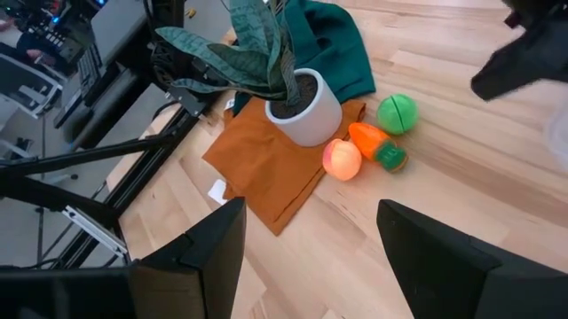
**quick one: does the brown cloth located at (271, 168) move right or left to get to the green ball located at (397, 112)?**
Right.

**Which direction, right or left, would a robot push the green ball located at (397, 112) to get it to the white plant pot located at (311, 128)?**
Left.

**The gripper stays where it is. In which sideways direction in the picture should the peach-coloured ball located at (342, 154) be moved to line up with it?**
Left.

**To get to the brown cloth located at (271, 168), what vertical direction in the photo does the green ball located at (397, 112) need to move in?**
Down.

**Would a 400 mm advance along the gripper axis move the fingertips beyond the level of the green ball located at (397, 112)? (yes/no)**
Yes.

